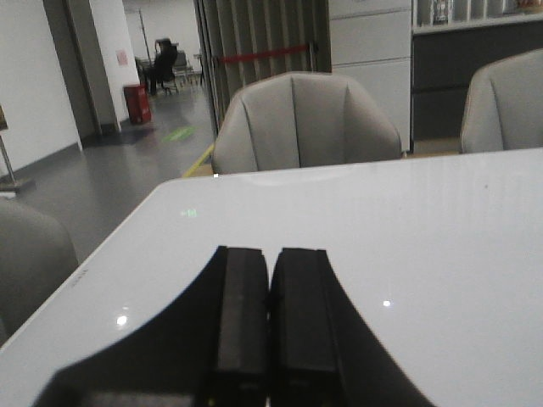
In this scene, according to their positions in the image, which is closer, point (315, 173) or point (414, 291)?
point (414, 291)

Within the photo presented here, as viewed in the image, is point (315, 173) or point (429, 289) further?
point (315, 173)

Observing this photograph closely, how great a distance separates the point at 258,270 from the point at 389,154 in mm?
1005

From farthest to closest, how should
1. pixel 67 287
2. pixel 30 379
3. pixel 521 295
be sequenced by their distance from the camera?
1. pixel 67 287
2. pixel 521 295
3. pixel 30 379

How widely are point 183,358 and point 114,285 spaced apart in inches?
20.24

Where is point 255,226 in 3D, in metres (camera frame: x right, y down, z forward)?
(-0.026, 0.066, 0.653)

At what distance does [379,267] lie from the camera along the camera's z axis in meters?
0.50

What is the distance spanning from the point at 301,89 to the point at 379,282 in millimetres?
800

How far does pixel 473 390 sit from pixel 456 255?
0.21m

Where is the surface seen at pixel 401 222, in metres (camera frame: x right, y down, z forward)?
(0.187, 0.055, 0.603)

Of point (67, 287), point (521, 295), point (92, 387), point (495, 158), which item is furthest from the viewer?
point (495, 158)

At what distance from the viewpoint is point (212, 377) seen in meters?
0.07

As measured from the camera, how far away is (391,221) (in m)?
0.61

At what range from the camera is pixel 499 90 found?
1001 millimetres

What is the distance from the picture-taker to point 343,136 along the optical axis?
1.14 meters

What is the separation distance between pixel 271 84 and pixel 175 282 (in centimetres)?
77.7

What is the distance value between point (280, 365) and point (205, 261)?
508 mm

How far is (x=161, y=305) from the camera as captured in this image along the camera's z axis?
478 mm

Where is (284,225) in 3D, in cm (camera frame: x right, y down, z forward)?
(1.9, 6.3, 64.3)

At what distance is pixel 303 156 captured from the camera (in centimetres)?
118.7

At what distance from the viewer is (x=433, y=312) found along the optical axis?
413mm

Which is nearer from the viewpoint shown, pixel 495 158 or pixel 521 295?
pixel 521 295

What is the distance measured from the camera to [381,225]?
602mm
